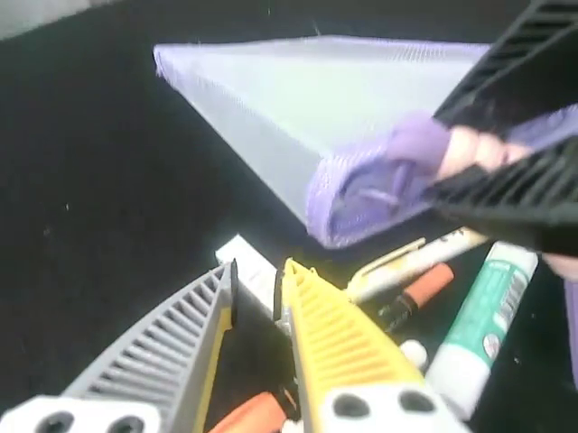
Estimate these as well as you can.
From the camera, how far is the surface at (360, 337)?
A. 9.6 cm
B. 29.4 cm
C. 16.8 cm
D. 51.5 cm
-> A. 9.6 cm
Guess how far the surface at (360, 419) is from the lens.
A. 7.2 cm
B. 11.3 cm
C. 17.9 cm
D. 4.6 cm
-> A. 7.2 cm
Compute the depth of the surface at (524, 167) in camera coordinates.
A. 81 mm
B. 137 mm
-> A. 81 mm
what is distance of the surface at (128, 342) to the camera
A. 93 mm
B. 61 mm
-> A. 93 mm
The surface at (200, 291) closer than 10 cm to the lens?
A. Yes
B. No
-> B. No
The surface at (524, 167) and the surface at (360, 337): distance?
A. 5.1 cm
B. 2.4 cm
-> A. 5.1 cm
